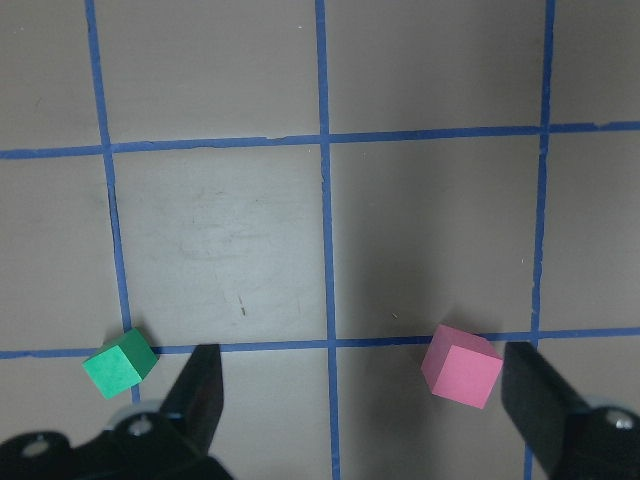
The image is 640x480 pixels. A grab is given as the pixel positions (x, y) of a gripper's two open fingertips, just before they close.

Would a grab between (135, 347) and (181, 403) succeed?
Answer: No

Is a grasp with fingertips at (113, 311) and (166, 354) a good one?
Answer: No

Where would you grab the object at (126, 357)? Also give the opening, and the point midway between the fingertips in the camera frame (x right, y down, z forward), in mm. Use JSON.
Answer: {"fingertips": [[92, 340], [155, 379]], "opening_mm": 83, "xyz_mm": [-232, 139, 532]}

